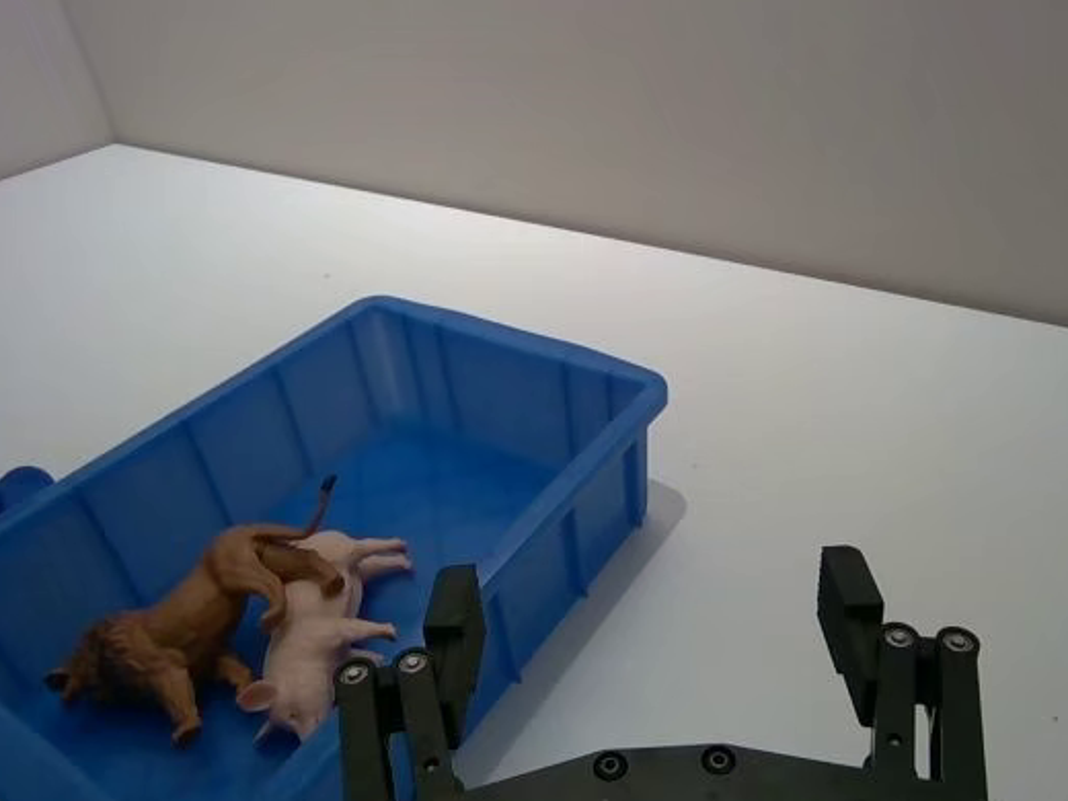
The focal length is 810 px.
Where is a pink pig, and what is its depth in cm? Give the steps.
Location: (323, 627)
Edges: (292, 729), (364, 541)
Size in pixels = sqrt((364 - 292)^2 + (729 - 541)^2) = 201 px
Physical size ≈ 7.6 cm
Distance from the camera = focal length * physical size / size in pixels = 810 * 7.6 / 201 = 30.6 cm
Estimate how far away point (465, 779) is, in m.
0.276
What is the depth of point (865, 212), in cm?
52.4
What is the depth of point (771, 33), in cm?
49.3
